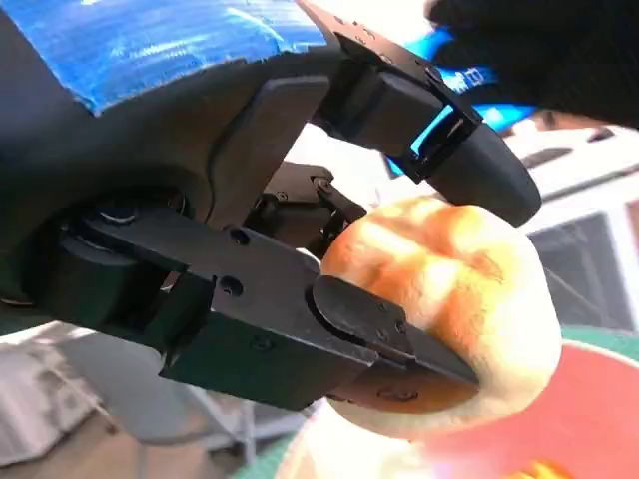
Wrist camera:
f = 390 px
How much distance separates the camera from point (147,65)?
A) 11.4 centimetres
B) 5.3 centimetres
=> B) 5.3 centimetres
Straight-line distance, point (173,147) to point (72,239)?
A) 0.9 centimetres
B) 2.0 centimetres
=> B) 2.0 centimetres
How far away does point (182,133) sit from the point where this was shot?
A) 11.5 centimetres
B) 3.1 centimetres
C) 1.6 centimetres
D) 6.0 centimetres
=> D) 6.0 centimetres
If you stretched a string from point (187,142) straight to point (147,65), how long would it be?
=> 1.3 centimetres
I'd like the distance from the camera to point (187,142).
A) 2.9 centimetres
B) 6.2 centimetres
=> B) 6.2 centimetres
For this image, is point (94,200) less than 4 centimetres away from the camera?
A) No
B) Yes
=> A) No
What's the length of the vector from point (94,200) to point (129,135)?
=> 1.2 centimetres
